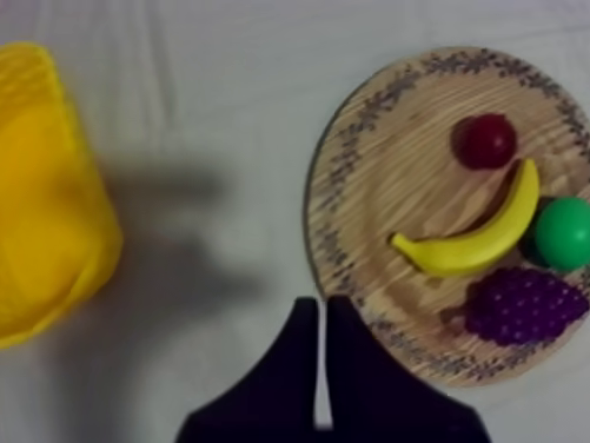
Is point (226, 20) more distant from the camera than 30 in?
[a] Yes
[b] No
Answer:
b
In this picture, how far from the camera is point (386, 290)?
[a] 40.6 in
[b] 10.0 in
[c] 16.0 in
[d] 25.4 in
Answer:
c
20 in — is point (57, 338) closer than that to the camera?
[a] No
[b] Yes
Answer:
b
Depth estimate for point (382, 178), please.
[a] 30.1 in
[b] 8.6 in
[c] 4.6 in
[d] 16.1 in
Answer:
d
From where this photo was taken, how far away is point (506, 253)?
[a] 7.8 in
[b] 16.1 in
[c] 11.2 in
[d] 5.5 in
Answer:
b
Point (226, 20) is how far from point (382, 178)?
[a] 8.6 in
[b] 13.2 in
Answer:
a
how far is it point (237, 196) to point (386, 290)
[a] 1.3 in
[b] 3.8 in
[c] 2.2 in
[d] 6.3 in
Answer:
d
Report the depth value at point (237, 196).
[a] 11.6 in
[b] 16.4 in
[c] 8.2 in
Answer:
b
